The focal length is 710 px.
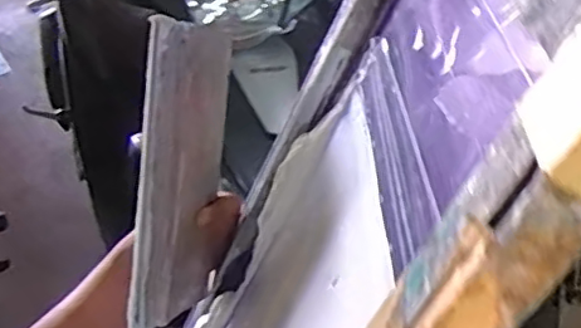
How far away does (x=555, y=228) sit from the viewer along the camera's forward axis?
0.20 meters

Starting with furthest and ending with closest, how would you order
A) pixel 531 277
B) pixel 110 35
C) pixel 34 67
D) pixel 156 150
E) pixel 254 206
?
pixel 34 67
pixel 110 35
pixel 254 206
pixel 156 150
pixel 531 277

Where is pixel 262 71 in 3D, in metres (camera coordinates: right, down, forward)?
(-0.046, -0.152, 1.167)

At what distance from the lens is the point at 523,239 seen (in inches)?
7.99

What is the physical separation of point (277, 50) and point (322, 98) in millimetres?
634

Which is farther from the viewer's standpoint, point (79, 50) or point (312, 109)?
point (79, 50)

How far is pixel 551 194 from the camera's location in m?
0.20

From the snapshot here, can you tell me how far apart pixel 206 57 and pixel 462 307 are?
418mm

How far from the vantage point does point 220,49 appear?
0.62m

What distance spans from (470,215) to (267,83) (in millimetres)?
957

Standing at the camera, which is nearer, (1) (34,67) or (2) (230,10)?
(2) (230,10)

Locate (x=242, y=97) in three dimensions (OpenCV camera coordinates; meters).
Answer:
(-0.080, -0.110, 1.176)

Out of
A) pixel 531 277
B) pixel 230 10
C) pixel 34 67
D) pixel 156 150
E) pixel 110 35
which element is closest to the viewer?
pixel 531 277

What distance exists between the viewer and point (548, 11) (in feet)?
0.75

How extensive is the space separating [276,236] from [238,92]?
0.59 m

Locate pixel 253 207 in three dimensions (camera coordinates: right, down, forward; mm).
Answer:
(-33, 40, 642)

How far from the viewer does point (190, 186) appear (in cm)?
60.6

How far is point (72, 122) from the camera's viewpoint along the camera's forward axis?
197.4 centimetres

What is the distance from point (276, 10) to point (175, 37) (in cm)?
64.3

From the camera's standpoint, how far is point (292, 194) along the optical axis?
0.60 meters

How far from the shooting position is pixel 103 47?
184.3cm

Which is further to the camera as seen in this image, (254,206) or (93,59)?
(93,59)

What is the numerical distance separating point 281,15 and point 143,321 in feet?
2.33
